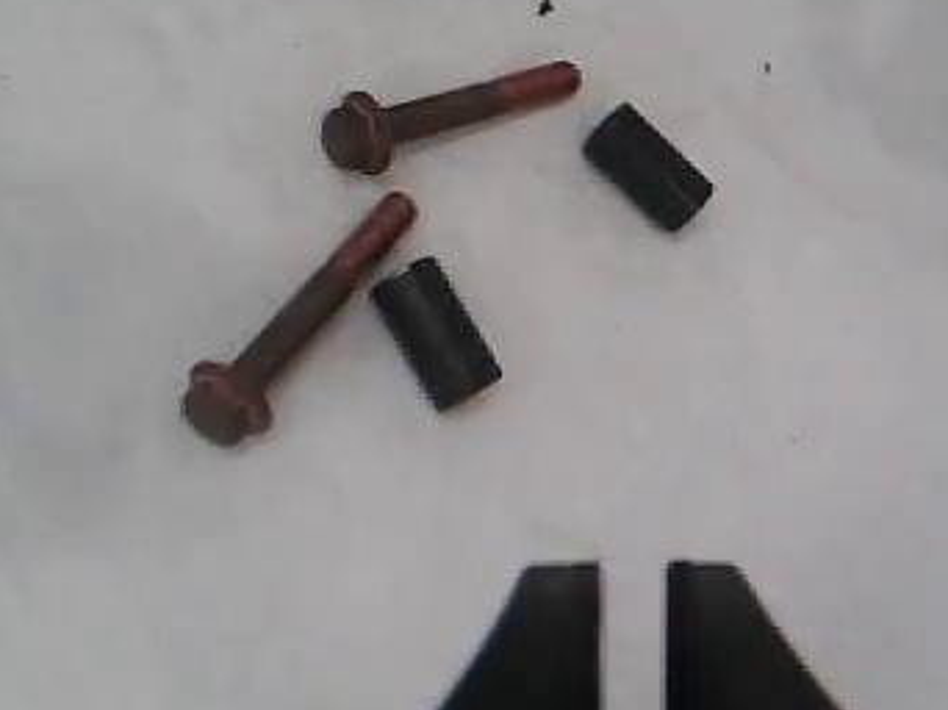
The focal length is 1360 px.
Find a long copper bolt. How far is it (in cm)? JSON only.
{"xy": [223, 400], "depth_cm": 28.2}
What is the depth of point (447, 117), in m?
0.332
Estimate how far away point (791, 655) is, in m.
0.099
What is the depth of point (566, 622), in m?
0.102
